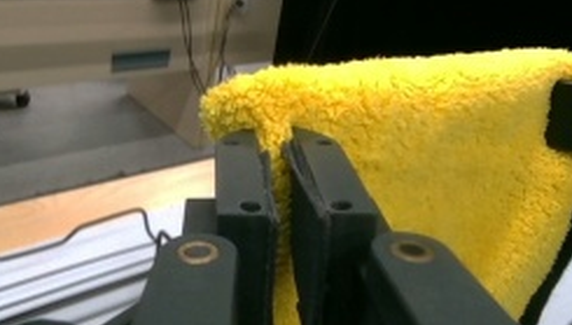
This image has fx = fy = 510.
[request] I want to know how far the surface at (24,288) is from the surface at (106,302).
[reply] Approximately 0.066 m
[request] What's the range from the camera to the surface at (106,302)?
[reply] Approximately 0.393 m
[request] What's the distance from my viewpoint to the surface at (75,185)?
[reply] Approximately 1.541 m
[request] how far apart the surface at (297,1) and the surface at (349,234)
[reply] Approximately 1.512 m
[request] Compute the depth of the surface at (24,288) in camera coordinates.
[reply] Approximately 0.384 m
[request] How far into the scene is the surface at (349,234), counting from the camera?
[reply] Approximately 0.077 m
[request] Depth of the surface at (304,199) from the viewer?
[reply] Approximately 0.086 m
